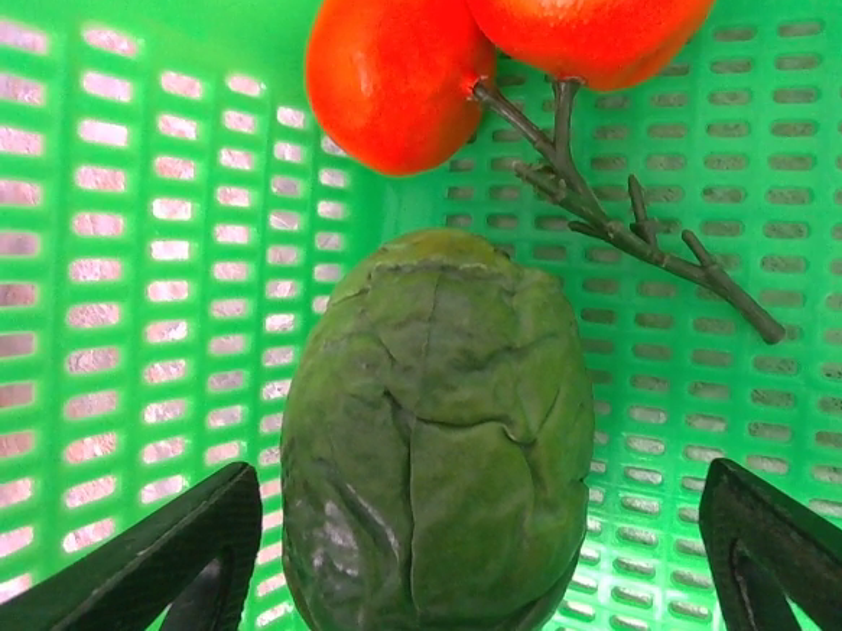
From the fingertips, the distance to the dark green vegetable near 433,444 comes to 18 mm.
